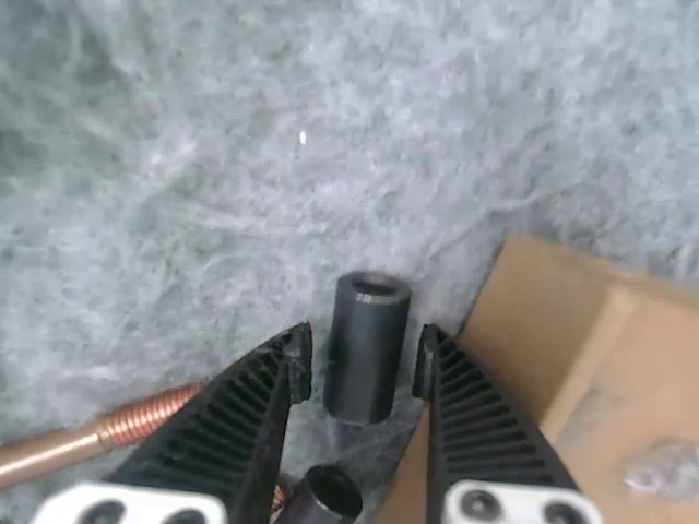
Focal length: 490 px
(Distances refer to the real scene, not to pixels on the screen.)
[request] Distance of the spot at pixel <481, 92> relative to the spot at pixel <44, 439>?
[reply] Approximately 14.5 centimetres.
[request] What depth does the camera see the spot at pixel <223, 449> at?
[reply] Approximately 8.9 centimetres.
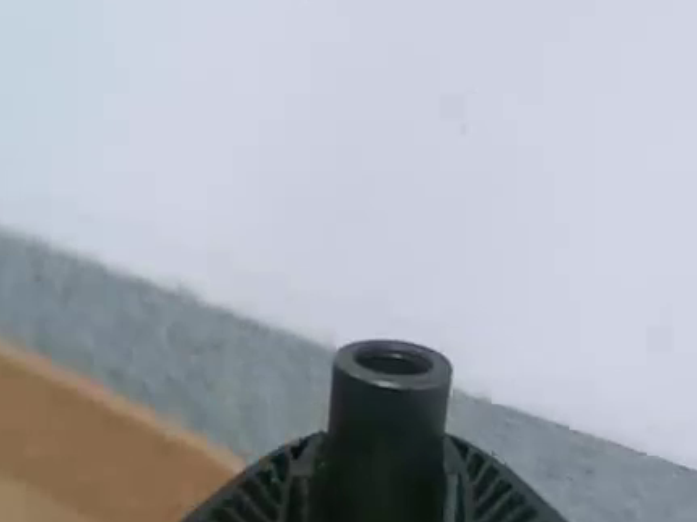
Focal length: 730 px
[request] Distance of the spot at pixel <126, 501> relative to the spot at pixel <573, 362>?
[reply] Approximately 28.1 centimetres.
[request] What depth does the camera see the spot at pixel <573, 362> at?
[reply] Approximately 43.6 centimetres.
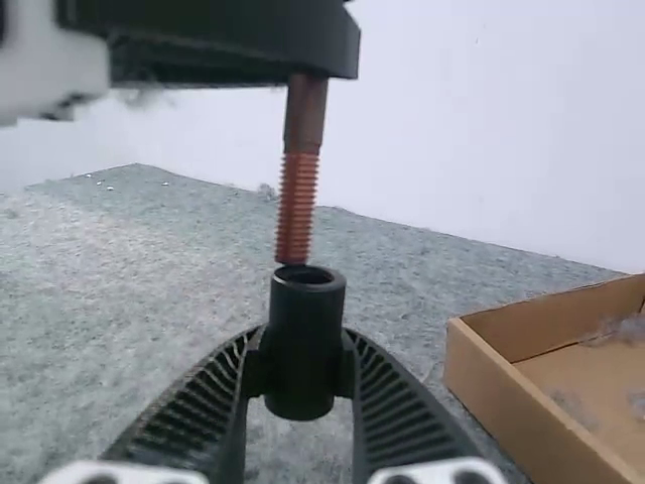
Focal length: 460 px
[request] Distance of the spot at pixel <566, 117> relative to the spot at pixel <510, 198>?
[reply] Approximately 7.9 centimetres.
[request] What depth does the camera see the spot at pixel <566, 117> at?
[reply] Approximately 36.2 centimetres.
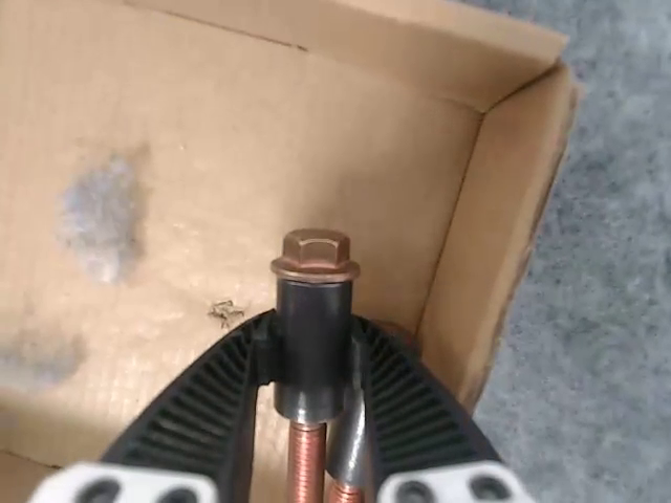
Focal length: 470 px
[request] Distance of the spot at pixel <255, 243> relative to the spot at pixel <574, 393>?
[reply] Approximately 11.3 centimetres.
[request] What depth does the camera see the spot at pixel <596, 347> at?
[reply] Approximately 14.8 centimetres.
